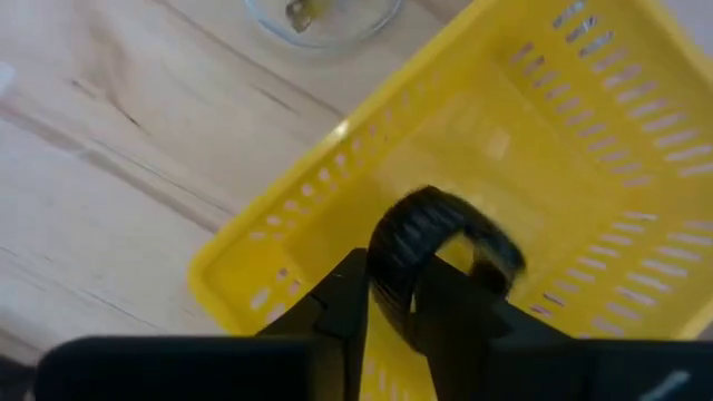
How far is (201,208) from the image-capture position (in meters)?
0.155

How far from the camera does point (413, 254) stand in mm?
92

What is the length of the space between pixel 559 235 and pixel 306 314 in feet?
0.453

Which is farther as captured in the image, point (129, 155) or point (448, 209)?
point (129, 155)

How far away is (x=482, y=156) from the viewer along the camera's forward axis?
0.161 m

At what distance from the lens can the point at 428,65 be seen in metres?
0.103

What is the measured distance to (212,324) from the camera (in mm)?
155

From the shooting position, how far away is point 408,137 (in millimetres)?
159

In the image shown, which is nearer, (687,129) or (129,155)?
(687,129)

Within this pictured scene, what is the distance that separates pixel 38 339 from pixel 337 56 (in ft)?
0.573

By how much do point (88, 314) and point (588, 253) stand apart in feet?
0.709

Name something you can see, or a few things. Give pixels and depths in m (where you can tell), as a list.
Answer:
- yellow perforated plastic bin [557,145]: 0.162 m
- black ribbed ring [429,241]

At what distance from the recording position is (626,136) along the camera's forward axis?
0.141 meters

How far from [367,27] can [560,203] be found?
11.6 cm

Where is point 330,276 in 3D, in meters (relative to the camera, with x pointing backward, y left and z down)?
(-0.083, 0.006, 0.017)

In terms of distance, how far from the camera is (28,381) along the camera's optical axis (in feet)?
0.477

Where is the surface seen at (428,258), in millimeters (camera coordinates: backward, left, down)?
(-93, -18, 15)
